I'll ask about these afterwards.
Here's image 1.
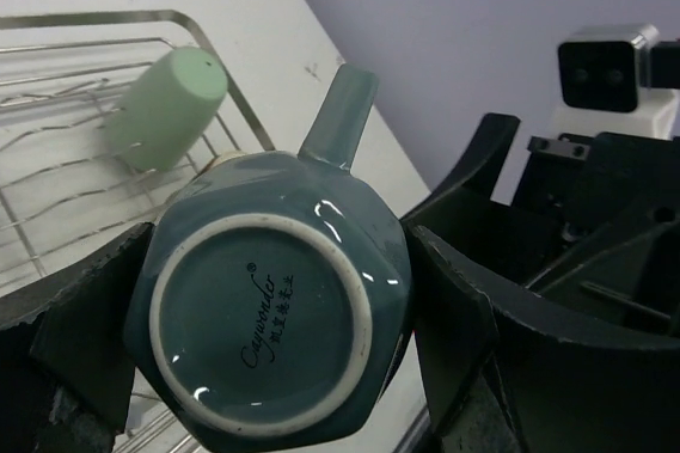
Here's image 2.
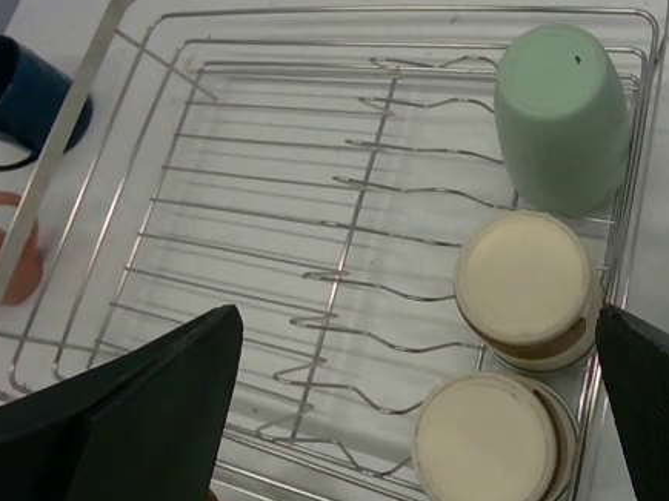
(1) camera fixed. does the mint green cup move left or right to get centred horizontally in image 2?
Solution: Left.
